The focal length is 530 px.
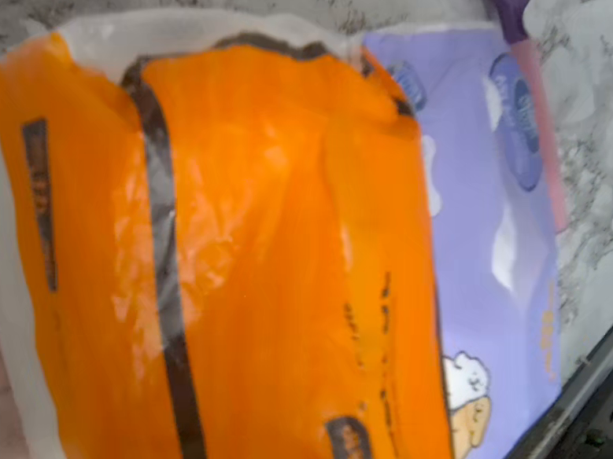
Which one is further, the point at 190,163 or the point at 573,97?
the point at 573,97

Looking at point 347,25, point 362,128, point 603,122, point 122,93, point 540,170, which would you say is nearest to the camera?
point 122,93

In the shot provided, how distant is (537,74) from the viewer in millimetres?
314

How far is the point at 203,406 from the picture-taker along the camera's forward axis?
0.088 m

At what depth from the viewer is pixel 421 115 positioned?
0.156 meters

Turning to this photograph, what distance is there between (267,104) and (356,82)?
28 millimetres

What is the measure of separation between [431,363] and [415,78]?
76 millimetres

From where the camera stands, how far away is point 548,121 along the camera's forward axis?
32.4 centimetres

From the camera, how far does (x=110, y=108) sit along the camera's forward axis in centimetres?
8.0

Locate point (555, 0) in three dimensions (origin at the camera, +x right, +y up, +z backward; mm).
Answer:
(159, 140, -385)

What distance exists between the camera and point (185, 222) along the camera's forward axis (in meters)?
0.084

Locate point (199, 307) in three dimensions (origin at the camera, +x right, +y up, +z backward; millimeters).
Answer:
(-19, -13, -87)

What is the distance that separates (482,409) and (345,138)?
0.108 metres

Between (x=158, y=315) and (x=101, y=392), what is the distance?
0.016 metres

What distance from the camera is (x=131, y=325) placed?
8.3cm

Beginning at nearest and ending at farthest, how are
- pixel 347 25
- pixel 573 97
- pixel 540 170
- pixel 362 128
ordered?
1. pixel 362 128
2. pixel 540 170
3. pixel 347 25
4. pixel 573 97

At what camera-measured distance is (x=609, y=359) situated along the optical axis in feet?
1.419

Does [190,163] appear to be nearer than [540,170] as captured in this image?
Yes

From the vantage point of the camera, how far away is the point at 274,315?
0.313 ft

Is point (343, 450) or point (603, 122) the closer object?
point (343, 450)

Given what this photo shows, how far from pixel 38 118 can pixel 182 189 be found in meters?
0.027

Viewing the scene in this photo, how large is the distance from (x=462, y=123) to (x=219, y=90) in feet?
0.330

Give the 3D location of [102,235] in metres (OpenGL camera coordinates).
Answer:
(-0.032, -0.001, -0.080)
